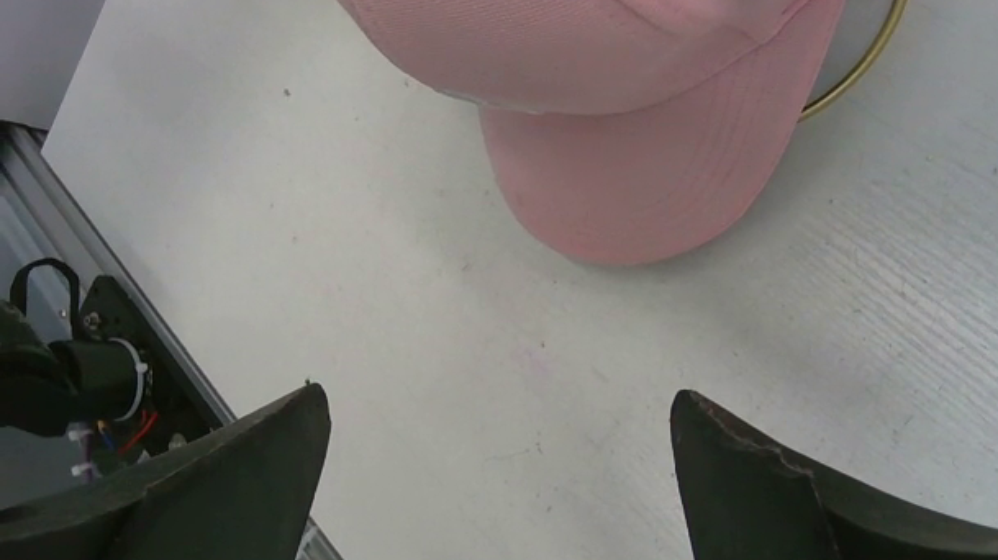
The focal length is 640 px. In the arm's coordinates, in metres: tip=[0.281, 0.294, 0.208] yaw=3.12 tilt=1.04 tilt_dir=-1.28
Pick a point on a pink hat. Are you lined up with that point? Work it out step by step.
Pink hat: pixel (639, 64)
Going straight down, the gripper lands at: (690, 392)
Error right in the picture ~ 0.027 m (as if seen from straight overhead; perspective puts the point's pixel left of the landing spot)
Error up in the picture ~ 0.086 m
Picture right, in the arm's axes = (cos(yaw), sin(yaw)) = (cos(3.12), sin(3.12)) = (-1.000, 0.022)
Picture up, in the arm's axes = (-sin(yaw), cos(yaw)) = (-0.022, -1.000)
Move = error right * picture right + error up * picture up = 0.027 * (-1.000, 0.022) + 0.086 * (-0.022, -1.000) = (-0.029, -0.085) m
New position = tip + move = (0.281, 0.294) + (-0.029, -0.085) = (0.252, 0.209) m
Length of the move = sqrt((-0.029)**2 + (-0.085)**2) = 0.090 m
Lined up (within 0.02 m)? 0.090 >= 0.02, so no
